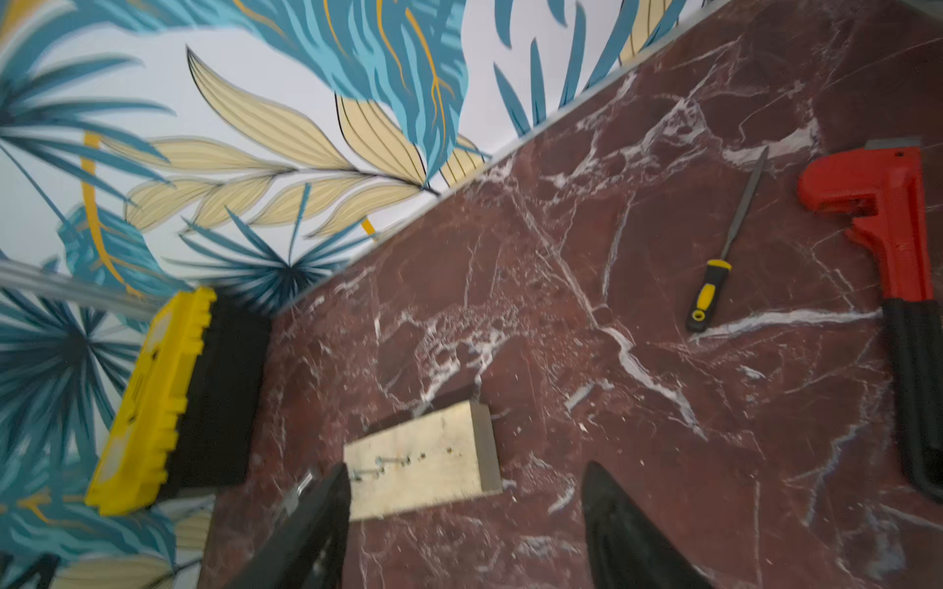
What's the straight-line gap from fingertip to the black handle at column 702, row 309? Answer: 27.0 cm.
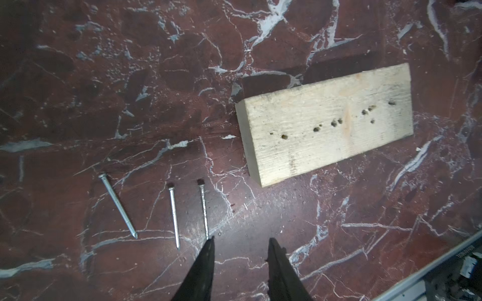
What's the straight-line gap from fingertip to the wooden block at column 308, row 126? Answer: 12.3 cm.
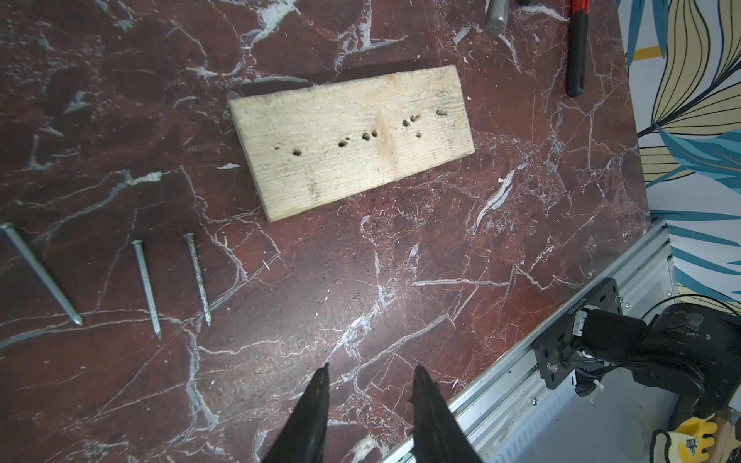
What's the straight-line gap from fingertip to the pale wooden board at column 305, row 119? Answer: 16.4 cm.
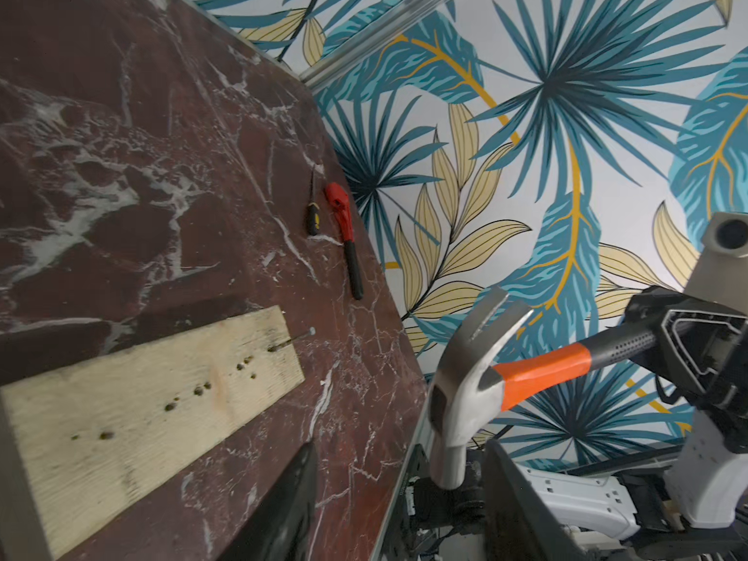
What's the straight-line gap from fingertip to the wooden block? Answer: 18.5 cm.
